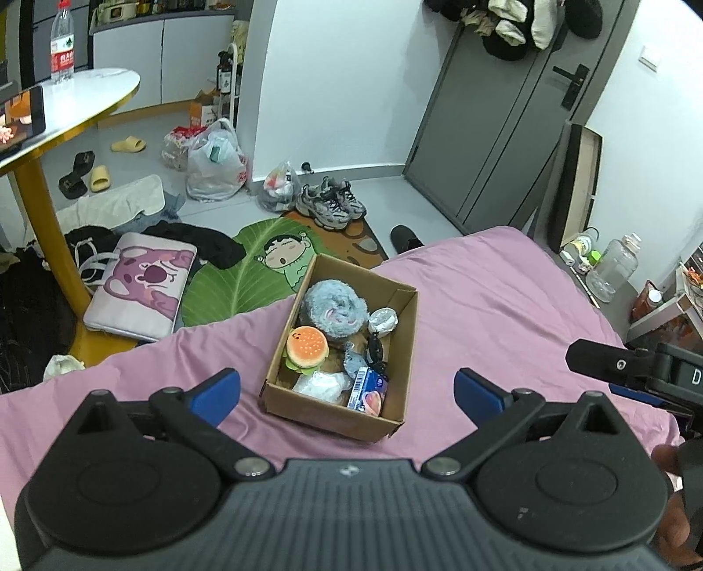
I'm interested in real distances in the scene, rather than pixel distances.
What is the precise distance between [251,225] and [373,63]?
33.86 inches

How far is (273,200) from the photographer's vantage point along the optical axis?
127.2cm

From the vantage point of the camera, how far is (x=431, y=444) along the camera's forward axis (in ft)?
1.296

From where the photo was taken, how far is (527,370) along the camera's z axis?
505 mm

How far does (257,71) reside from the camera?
0.982 metres

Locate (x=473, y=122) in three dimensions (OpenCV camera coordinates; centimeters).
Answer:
(58.6, -79.5, 129.6)

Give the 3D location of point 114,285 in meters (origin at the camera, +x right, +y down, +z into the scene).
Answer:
(-0.673, -0.023, 0.770)

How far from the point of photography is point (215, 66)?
1.671 metres

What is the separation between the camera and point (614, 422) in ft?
0.207

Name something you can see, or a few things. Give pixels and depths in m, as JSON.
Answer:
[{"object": "pink bedspread", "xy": [505, 308], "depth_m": 0.579}]

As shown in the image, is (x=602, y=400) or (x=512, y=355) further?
(x=512, y=355)

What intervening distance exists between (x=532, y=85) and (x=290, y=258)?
47.90 inches

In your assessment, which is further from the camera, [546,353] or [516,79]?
[516,79]

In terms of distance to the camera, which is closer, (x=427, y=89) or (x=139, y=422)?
(x=139, y=422)

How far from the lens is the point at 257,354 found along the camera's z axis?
1.350 feet

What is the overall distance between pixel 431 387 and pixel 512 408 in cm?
39.5

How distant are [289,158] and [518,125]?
100.5 centimetres

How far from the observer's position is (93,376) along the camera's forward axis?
0.325m
